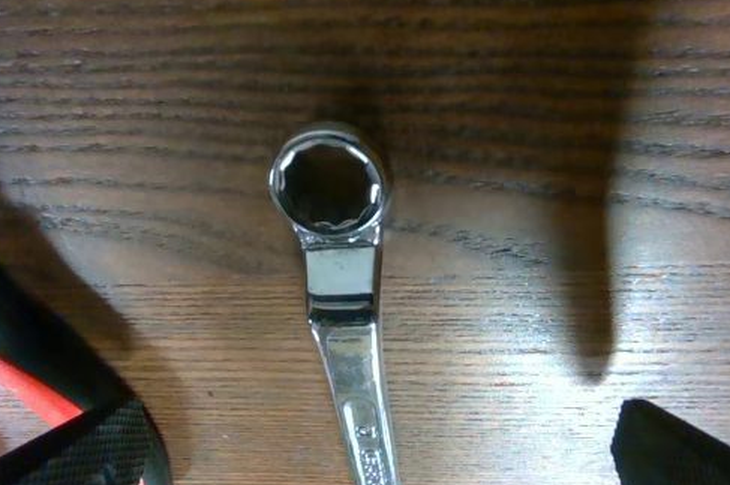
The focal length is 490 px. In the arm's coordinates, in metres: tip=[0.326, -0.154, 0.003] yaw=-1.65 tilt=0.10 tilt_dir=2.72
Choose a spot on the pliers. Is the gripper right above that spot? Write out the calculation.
Pliers: at (5, 330)
Going straight down, the gripper lands at: (380, 390)
Offset right in the picture ≈ -0.073 m
Offset up in the picture ≈ 0.015 m
Picture right, in the arm's axes = (cos(yaw), sin(yaw)) = (cos(-1.65), sin(-1.65)) = (-0.079, -0.997)
Picture up, in the arm's axes = (-sin(yaw), cos(yaw)) = (0.997, -0.079)
Move = offset right × picture right + offset up × picture up = -0.073 × (-0.079, -0.997) + 0.015 × (0.997, -0.079) = (0.021, 0.072) m
New position = tip + move = (0.326, -0.154) + (0.021, 0.072) = (0.347, -0.082) m
Length of the move = √(0.021² + 0.072²) = 0.075 m
Lined up (within 0.02 m)? 0.075 ≥ 0.02, so no
